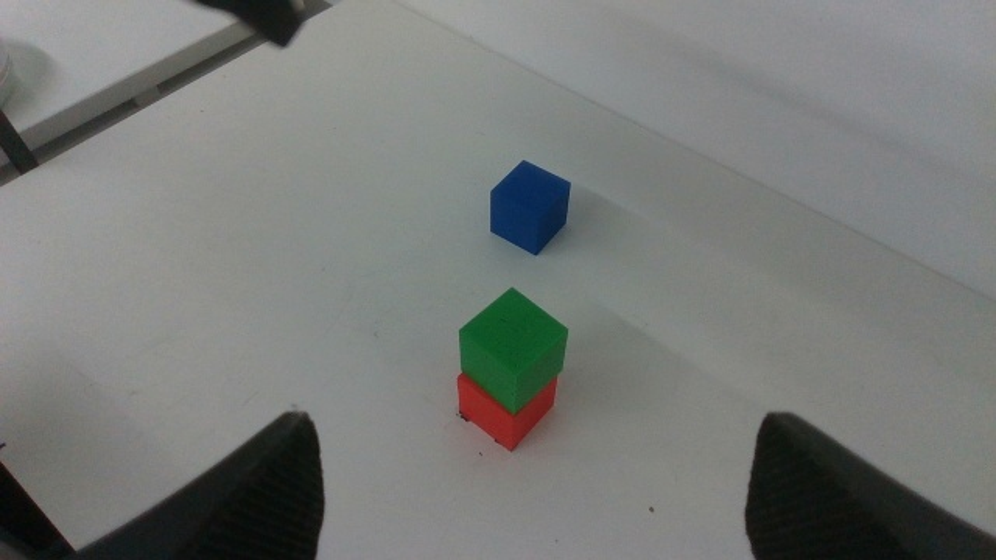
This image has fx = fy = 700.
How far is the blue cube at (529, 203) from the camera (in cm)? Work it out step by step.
Physical size ≈ 6.7 cm
Edge pixels: (510, 242), (546, 171)
Apparent size = sqrt((546 - 510)^2 + (242 - 171)^2) = 80 px
Depth = focal length * physical size / apparent size = 700 * 6.7 / 80 = 58.6 cm
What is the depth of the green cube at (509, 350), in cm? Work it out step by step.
Physical size ≈ 6.4 cm
Edge pixels: (480, 384), (544, 312)
Apparent size = sqrt((544 - 480)^2 + (384 - 312)^2) = 96 px
Depth = focal length * physical size / apparent size = 700 * 6.4 / 96 = 46.7 cm
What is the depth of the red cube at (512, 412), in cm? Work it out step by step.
Physical size ≈ 6.2 cm
Edge pixels: (460, 411), (545, 414)
Apparent size = sqrt((545 - 460)^2 + (414 - 411)^2) = 85 px
Depth = focal length * physical size / apparent size = 700 * 6.2 / 85 = 51.1 cm
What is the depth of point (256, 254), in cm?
59.9
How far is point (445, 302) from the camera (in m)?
0.575
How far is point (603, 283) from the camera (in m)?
0.591
